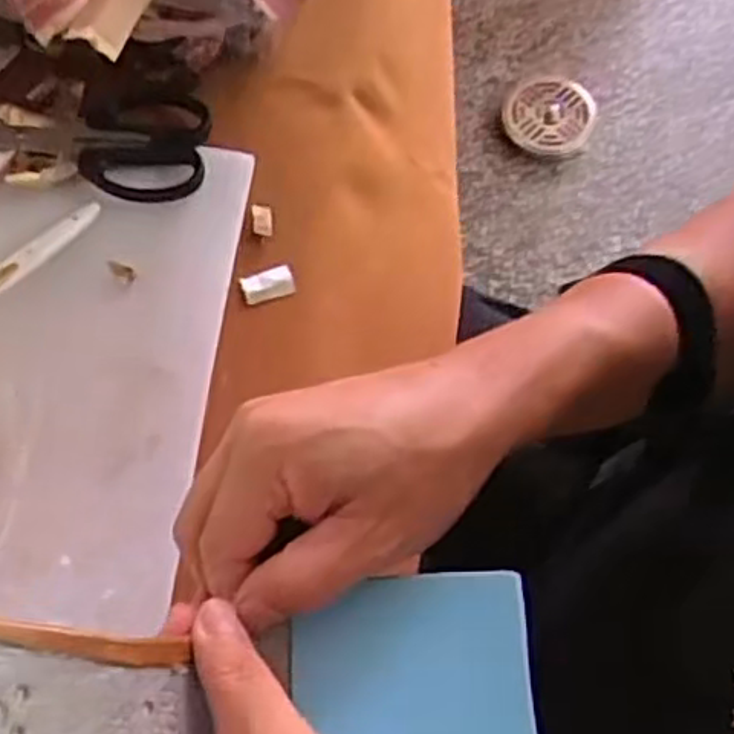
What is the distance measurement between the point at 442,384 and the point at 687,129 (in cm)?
126.7

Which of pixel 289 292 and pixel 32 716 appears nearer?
pixel 32 716

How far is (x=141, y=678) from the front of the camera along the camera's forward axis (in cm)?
28.9

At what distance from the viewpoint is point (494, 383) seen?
1.159ft

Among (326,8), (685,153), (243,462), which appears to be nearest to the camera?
(243,462)

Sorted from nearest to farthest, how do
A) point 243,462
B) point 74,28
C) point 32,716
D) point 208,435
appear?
1. point 32,716
2. point 243,462
3. point 74,28
4. point 208,435

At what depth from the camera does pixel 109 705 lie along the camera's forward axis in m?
0.28

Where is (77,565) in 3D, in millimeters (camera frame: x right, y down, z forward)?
(-145, 99, 451)

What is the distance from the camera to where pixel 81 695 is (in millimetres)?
272

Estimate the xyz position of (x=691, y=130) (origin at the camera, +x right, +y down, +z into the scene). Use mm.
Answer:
(474, -343, 1485)

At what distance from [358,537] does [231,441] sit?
5.7 centimetres

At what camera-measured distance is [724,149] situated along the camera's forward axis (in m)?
1.47

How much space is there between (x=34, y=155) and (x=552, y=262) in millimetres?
956

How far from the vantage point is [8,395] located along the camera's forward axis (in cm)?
48.7

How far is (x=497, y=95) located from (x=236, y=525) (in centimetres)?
125.9

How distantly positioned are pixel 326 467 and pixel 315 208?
26.9cm

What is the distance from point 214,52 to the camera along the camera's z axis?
0.54m

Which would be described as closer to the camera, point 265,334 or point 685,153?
point 265,334

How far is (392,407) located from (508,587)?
0.248 ft

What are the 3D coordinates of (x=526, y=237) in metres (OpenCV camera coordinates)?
(0.223, -0.179, 1.389)

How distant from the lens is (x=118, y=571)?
17.61 inches

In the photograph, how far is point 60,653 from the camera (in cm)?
27.2

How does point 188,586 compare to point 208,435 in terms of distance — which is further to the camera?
point 208,435
